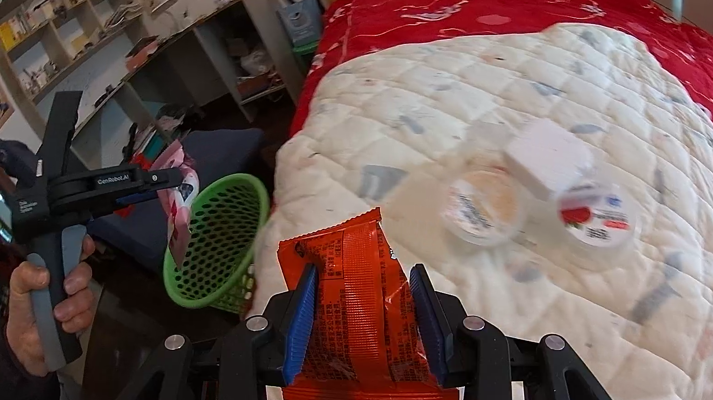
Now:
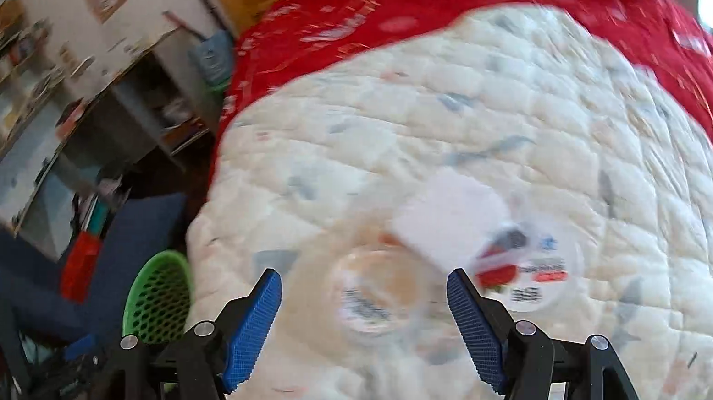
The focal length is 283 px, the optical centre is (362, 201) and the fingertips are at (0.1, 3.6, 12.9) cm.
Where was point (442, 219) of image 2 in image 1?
[546, 151]
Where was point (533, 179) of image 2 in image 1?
[603, 158]
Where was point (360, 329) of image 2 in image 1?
[468, 230]
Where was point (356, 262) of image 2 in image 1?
[470, 176]
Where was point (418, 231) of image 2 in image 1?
[528, 152]
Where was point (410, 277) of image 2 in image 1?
[512, 199]
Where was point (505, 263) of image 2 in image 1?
[583, 206]
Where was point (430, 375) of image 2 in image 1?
[515, 290]
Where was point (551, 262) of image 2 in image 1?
[617, 215]
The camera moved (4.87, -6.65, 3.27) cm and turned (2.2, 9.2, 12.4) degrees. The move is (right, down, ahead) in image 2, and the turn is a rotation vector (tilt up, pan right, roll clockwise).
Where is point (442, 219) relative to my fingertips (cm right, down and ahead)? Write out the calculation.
Match in image 1: (546, 151)
Lens distortion: too large to triangulate
Estimated depth ≈ 16.6 cm
Right of the camera ≈ 4.9 cm
Down from the camera ≈ 1.1 cm
From the fingertips = (right, down, depth) − fingertips = (4.9, 1.1, 16.6) − (0.1, 3.6, 12.9) = (4.8, -2.5, 3.7) cm
Is that point where the fingertips would close? no
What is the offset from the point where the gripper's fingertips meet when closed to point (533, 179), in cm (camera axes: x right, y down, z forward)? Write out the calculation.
Match in image 1: (603, 158)
Lens distortion: too large to triangulate
Estimated depth ≈ 22.2 cm
Right of the camera ≈ 15.6 cm
Down from the camera ≈ -2.0 cm
From the fingertips = (right, down, depth) − fingertips = (15.6, -2.0, 22.2) − (0.1, 3.6, 12.9) = (15.5, -5.6, 9.3) cm
Is that point where the fingertips would close? no
